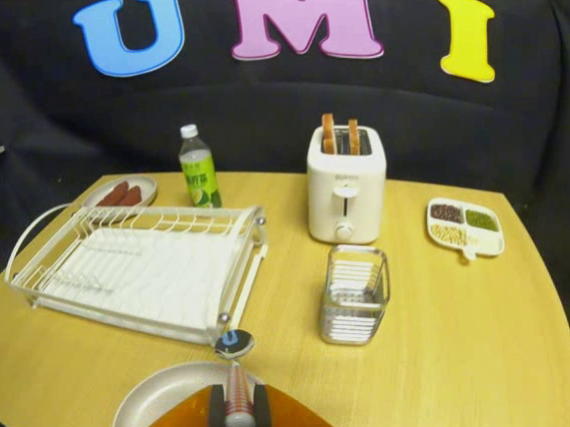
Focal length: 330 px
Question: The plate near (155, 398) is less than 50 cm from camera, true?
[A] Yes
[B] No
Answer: A

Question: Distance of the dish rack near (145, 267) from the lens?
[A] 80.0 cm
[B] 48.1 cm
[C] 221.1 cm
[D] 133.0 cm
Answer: B

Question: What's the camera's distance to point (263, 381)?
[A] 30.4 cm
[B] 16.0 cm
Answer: A

